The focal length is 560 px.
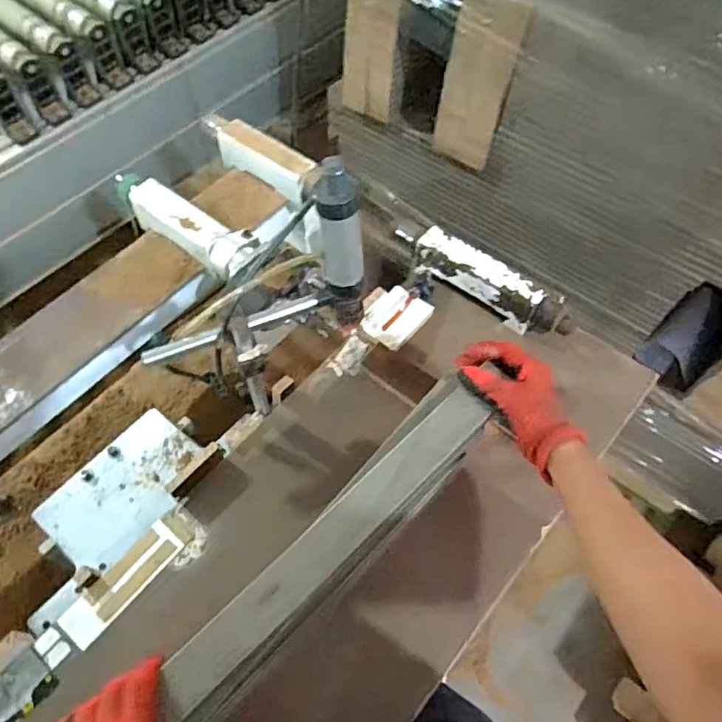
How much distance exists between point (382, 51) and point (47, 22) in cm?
69.0

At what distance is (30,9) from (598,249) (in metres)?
1.316

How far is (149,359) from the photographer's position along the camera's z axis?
2.140ft

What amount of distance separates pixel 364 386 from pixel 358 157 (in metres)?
0.806

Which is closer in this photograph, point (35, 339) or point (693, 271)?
point (35, 339)

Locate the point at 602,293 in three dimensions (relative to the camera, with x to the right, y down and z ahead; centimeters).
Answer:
(52.7, -14.0, 129.1)

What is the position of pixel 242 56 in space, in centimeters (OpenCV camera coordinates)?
(-31.3, -77.8, 153.2)

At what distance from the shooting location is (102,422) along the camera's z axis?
3.434ft

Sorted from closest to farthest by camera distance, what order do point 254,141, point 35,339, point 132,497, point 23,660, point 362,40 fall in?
point 23,660, point 132,497, point 35,339, point 254,141, point 362,40

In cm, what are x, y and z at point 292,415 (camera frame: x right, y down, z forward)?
(-9.7, 7.9, 76.7)

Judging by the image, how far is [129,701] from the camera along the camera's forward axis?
1.341ft

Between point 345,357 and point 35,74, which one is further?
point 35,74

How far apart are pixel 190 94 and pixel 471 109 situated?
2.349 ft

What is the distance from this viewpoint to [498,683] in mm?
1309

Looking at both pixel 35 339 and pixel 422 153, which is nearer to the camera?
pixel 35 339

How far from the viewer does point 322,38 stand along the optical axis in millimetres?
1726

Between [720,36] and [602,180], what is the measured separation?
30.4 centimetres

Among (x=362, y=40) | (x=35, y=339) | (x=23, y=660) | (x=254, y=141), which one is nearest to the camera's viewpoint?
(x=23, y=660)

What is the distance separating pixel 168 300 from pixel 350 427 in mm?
386

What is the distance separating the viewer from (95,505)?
2.464 feet

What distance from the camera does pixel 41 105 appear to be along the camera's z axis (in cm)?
116.9

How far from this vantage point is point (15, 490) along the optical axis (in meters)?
0.950

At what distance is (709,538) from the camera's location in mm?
1414
